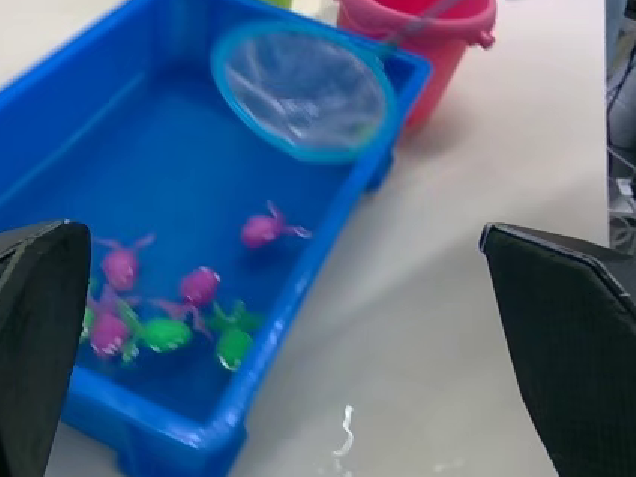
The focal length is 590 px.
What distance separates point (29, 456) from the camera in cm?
6.4

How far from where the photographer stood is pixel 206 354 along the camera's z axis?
276 millimetres

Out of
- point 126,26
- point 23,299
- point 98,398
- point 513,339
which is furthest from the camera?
point 126,26

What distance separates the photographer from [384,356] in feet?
1.063

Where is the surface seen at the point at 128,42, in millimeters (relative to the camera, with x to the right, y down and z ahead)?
(-124, -128, 376)

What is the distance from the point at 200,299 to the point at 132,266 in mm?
40

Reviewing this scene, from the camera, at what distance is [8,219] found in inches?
11.89

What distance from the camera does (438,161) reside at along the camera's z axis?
0.460m

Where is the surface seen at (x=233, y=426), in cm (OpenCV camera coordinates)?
(-3.0, 6.5, 20.0)

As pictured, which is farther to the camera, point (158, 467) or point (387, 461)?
point (387, 461)

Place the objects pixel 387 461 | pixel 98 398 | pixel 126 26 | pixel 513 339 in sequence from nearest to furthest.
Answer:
pixel 513 339 → pixel 98 398 → pixel 387 461 → pixel 126 26

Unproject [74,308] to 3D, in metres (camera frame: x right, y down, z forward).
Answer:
(-0.037, 0.010, 0.086)

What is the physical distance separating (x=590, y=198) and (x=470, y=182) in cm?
9.0

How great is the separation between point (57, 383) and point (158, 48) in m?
0.380

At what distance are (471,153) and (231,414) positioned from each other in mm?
334

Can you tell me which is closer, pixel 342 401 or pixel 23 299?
pixel 23 299

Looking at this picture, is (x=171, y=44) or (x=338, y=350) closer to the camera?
(x=338, y=350)

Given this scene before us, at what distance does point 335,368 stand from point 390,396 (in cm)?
3.2

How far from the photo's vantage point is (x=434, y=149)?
0.467m

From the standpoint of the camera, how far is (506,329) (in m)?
0.097

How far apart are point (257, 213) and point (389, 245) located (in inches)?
3.58

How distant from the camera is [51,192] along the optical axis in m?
0.321

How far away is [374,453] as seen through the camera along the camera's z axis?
0.286 meters
